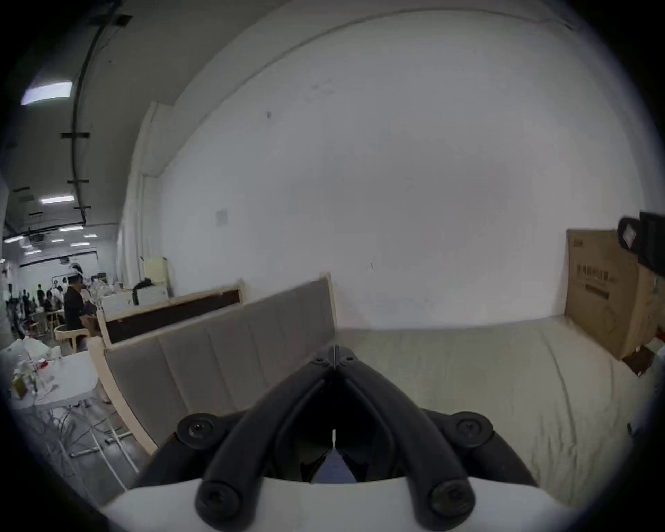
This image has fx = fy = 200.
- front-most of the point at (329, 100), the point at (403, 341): The point at (403, 341)
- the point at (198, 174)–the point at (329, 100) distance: 186 centimeters
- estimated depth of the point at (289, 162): 130 centimeters
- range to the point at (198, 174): 193 centimeters
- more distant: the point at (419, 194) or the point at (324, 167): The point at (324, 167)
